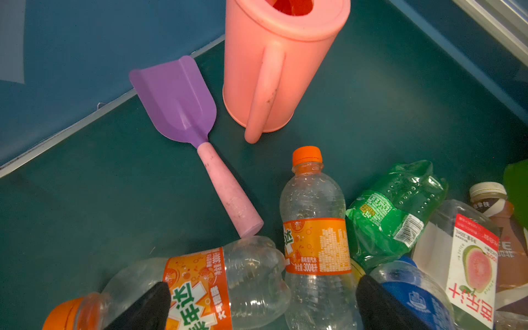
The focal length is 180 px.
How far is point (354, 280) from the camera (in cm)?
15.6
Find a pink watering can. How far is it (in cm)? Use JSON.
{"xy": [281, 35], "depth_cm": 12.4}
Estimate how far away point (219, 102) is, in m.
0.230
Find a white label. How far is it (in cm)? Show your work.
Pixel: (472, 276)
Endpoints: (468, 314), (475, 222)
Apparent size = √((475 - 468)² + (314 - 222)²) = 92 px
Physical size ≈ 9.0 cm
Depth = focal length · physical size / apparent size = 180 · 9.0 / 92 = 17.6 cm
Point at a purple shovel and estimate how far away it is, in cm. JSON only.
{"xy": [169, 85], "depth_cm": 20.5}
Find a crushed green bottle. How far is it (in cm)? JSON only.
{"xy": [387, 216], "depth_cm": 20.2}
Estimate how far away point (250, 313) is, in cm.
12.8
